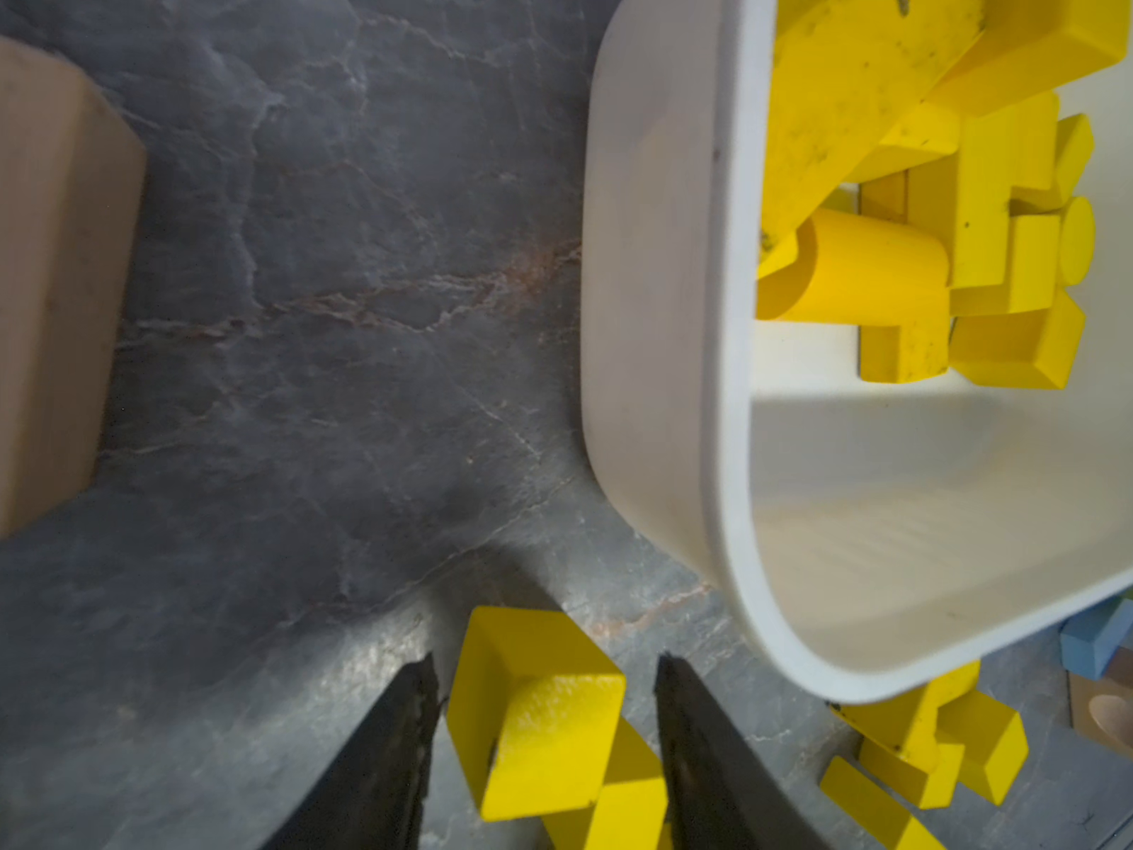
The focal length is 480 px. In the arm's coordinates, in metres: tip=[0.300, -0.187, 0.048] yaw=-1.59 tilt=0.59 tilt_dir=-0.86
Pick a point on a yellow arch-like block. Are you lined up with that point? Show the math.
Yellow arch-like block: at (542, 727)
Spot straight below the gripper: (520, 669)
Offset right in the picture: about 0.004 m
Offset up in the picture: about -0.012 m
Picture right, in the arm's axes = (cos(yaw), sin(yaw)) = (cos(-1.59), sin(-1.59)) = (-0.019, -1.000)
Picture up, in the arm's axes = (-sin(yaw), cos(yaw)) = (1.000, -0.019)
Move = offset right * picture right + offset up * picture up = 0.004 * (-0.019, -1.000) + (-0.012) * (1.000, -0.019) = (-0.012, -0.004) m
New position = tip + move = (0.300, -0.187) + (-0.012, -0.004) = (0.288, -0.191) m
Distance to move = sqrt((-0.012)^2 + (-0.004)^2) = 0.013 m
Lined up (within 0.02 m)? 0.013 < 0.02, so yes
